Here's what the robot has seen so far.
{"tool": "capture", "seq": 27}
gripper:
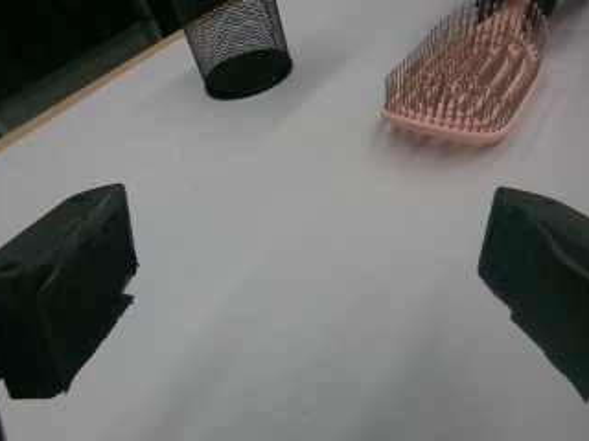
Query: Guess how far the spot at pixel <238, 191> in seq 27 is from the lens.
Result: roughly 9.8 inches
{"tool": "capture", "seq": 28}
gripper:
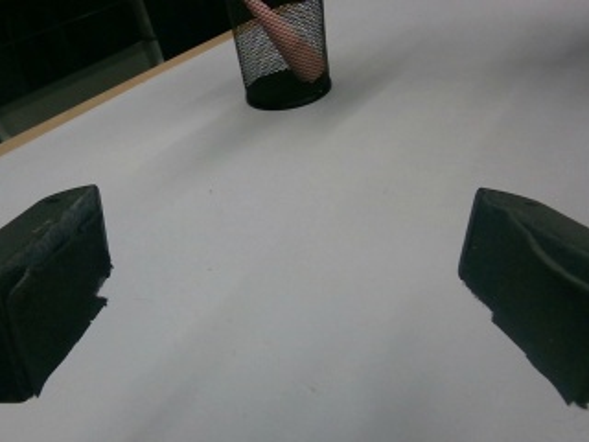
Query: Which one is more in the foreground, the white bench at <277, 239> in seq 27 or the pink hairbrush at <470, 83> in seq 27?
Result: the white bench
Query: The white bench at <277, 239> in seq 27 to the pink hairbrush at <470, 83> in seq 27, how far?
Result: roughly 6.1 inches
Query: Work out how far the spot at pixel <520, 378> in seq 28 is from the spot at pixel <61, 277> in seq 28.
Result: roughly 6.3 inches
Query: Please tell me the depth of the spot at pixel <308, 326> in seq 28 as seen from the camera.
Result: roughly 7.2 inches
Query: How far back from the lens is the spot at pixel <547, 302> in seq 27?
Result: roughly 3.1 inches
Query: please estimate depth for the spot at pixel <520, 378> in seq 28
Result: roughly 6.1 inches
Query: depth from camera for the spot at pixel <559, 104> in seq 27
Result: roughly 9.6 inches
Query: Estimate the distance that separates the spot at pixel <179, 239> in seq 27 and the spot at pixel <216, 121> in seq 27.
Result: roughly 5.2 inches
